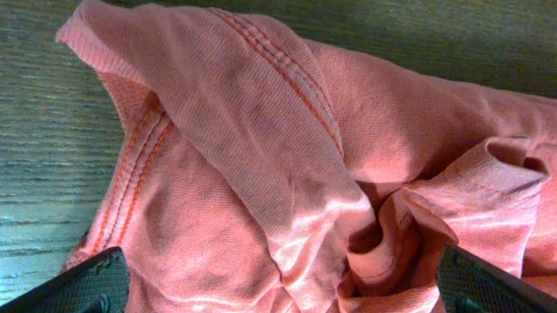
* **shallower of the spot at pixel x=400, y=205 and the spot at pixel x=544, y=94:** the spot at pixel x=400, y=205
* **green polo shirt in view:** no
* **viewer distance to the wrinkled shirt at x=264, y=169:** 8.8 cm
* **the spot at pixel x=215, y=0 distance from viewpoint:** 10.8 cm
